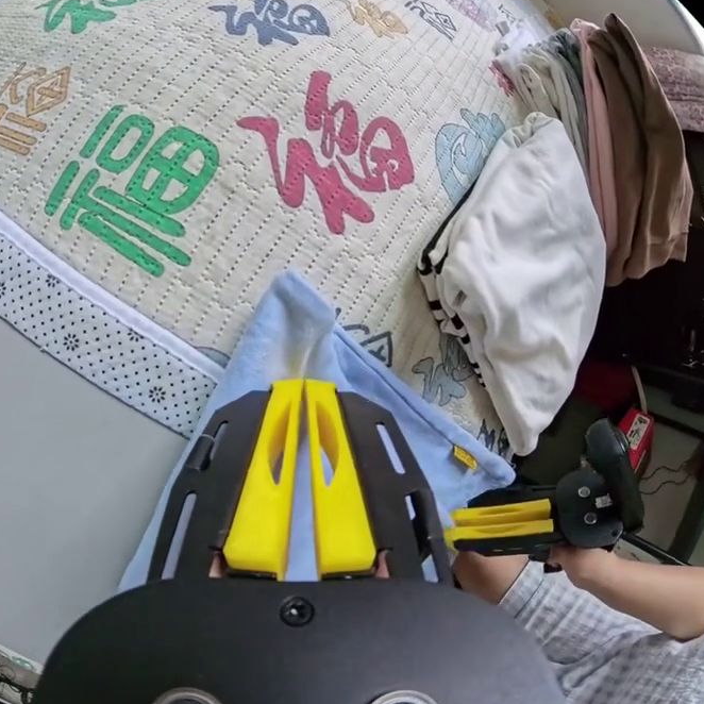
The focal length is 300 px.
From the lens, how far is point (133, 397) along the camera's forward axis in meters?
0.141

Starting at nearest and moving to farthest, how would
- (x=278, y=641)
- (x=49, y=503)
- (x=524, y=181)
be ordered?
1. (x=278, y=641)
2. (x=49, y=503)
3. (x=524, y=181)

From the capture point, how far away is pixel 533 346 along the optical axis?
261mm

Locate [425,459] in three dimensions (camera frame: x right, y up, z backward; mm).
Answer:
(72, -100, -268)

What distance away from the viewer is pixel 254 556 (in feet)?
0.178

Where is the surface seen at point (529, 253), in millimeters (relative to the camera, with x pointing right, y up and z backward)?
(147, 81, -219)

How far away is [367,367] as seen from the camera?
21.4 cm

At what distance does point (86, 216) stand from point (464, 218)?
9.66 inches

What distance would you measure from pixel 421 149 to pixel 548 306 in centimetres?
18.7

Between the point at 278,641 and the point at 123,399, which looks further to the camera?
the point at 123,399

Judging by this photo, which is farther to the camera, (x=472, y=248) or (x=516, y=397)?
(x=516, y=397)

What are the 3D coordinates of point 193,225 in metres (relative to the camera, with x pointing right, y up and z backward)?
(-0.091, 0.077, -0.152)

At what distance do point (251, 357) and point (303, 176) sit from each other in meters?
0.124

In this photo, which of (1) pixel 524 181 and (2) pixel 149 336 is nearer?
(2) pixel 149 336

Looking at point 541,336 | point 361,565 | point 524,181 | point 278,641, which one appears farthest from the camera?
point 541,336

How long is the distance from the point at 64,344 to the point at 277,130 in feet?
0.615

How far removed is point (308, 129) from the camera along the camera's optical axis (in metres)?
0.171

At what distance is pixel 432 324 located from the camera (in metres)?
0.253

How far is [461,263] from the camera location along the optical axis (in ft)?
0.568

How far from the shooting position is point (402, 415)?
24.3 centimetres

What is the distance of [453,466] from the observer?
287 mm

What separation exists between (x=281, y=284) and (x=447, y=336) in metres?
0.162

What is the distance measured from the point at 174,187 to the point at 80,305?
0.291 feet
